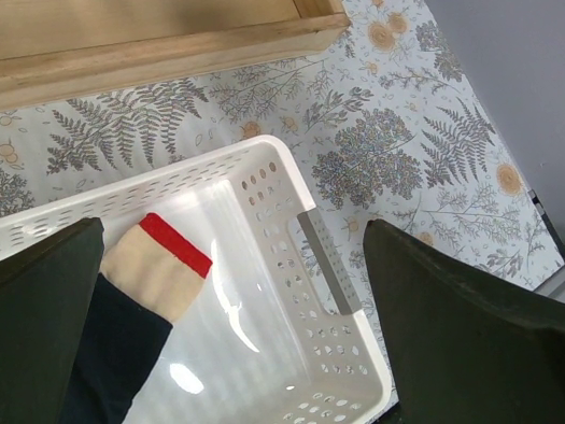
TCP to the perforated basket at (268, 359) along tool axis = 42 mm
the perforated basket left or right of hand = right
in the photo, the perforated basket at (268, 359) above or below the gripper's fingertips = below
